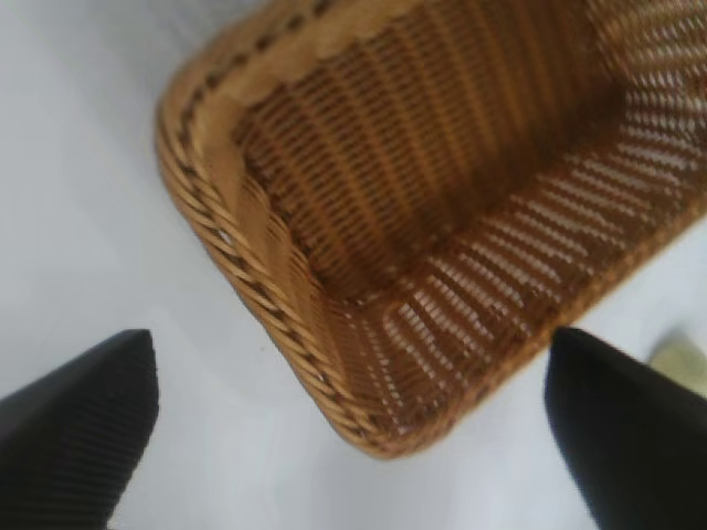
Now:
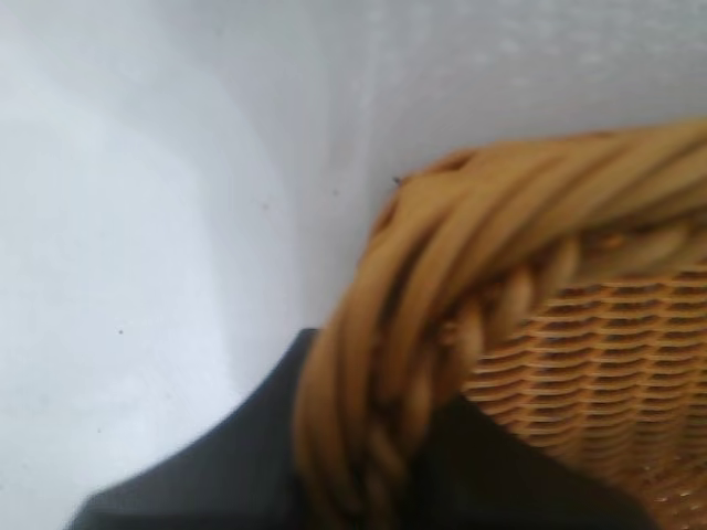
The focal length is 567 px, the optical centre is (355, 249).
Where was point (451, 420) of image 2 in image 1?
on the gripper
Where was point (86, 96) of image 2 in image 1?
[72, 130]
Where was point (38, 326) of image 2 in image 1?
[88, 265]
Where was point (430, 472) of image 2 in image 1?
on the gripper
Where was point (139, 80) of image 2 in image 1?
[95, 113]
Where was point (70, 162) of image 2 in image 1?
[75, 167]
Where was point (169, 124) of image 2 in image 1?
[118, 131]
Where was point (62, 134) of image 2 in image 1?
[67, 153]
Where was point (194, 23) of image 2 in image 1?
[112, 76]
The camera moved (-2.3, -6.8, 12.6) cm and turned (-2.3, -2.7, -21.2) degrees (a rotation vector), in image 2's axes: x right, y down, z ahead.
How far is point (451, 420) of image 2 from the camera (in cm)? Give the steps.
In image 1: it moves with the camera, so can't triangulate
Depth by eye ~ 8.1 cm
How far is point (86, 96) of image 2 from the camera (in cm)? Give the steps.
In image 1: (72, 130)
Lens distortion: small
With the camera's turn undone = (72, 130) rotated by (2.3, 2.7, 21.2) degrees = (166, 20)
Shift in x = 166 - 86 = 80 px
Pixels from centre = 166 - 355 = -189 px
Depth = (focal length * move right - pixels from centre * move ahead) / shift = (567 * (-2.3) - (-189) * 12.6) / 80 = (-1304.1 - (-2381.4)) / 80 = 1077.3 / 80 = 13.5 cm
